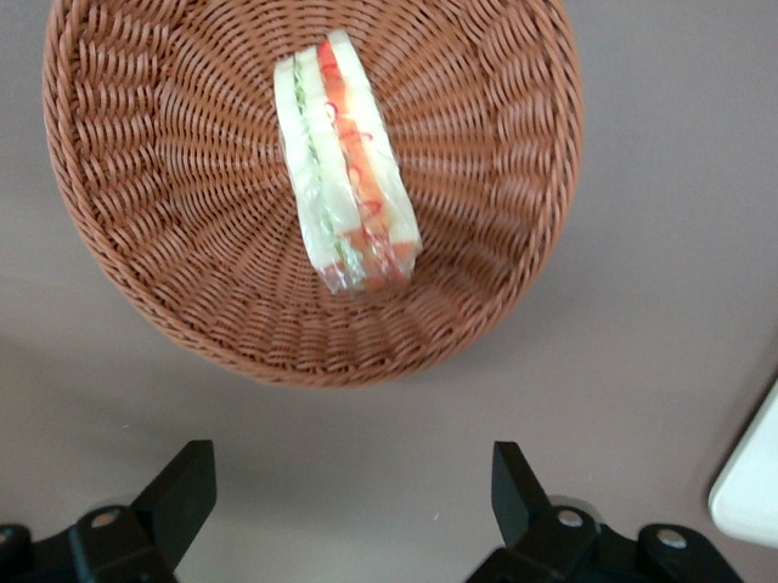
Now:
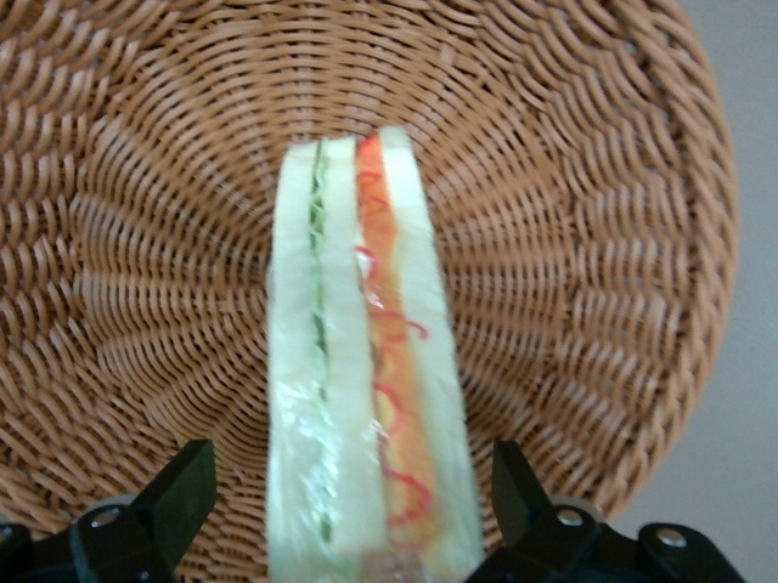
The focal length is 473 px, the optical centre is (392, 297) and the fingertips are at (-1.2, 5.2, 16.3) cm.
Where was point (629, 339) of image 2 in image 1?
[531, 131]
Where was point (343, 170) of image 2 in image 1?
[310, 66]
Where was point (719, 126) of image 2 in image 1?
out of view
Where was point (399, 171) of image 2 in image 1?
[344, 56]
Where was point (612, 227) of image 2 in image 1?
[501, 57]
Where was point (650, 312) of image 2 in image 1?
[537, 106]
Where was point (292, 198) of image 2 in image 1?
[284, 91]
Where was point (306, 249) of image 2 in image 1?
[297, 114]
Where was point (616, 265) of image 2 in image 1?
[511, 83]
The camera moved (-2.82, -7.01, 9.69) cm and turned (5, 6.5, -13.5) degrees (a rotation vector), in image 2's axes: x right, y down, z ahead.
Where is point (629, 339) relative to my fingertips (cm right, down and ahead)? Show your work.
Match in image 1: (531, 131)
Lens distortion: small
With the camera's turn undone = (531, 131) rotated by (-5, -6.5, 13.5) degrees = (500, 209)
Disparity in y = 209 - 339 = -130 px
Pixels from centre = 209 - 297 = -88 px
Depth = (focal length * move down - pixels from centre * move ahead) / disparity = (473 * (-7.01) - (-88) * 9.69) / (-130) = (-3315.73 - (-852.72)) / (-130) = -2463.01 / (-130) = 18.9 cm
Right of the camera = (x - centre x) * depth / focal length = (629 - 392) * 18.9 / 473 = 9.5 cm
Down from the camera = (y - centre y) * depth / focal length = (339 - 297) * 18.9 / 473 = 1.7 cm
Offset = (right, down, depth) - fingertips = (9.5, 1.7, 18.9) - (-1.2, 5.2, 16.3) = (10.7, -3.5, 2.6) cm
Between the fingers? no
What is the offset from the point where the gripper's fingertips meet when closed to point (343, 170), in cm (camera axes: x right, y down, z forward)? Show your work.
Match in image 1: (310, 66)
Lens distortion: small
With the camera's turn undone = (310, 66) rotated by (-5, -6.5, 13.5) degrees = (309, 92)
Disparity in y = 92 - 170 = -78 px
Pixels from centre = 92 - 297 = -205 px
Depth = (focal length * move down - pixels from centre * move ahead) / disparity = (473 * (-7.01) - (-205) * 9.69) / (-78) = (-3315.73 - (-1986.45)) / (-78) = -1329.28 / (-78) = 17.0 cm
Right of the camera = (x - centre x) * depth / focal length = (343 - 392) * 17.0 / 473 = -1.8 cm
Down from the camera = (y - centre y) * depth / focal length = (170 - 297) * 17.0 / 473 = -4.6 cm
Offset = (right, down, depth) - fingertips = (-1.8, -4.6, 17.0) - (-1.2, 5.2, 16.3) = (-0.6, -9.8, 0.7) cm
Between the fingers? no
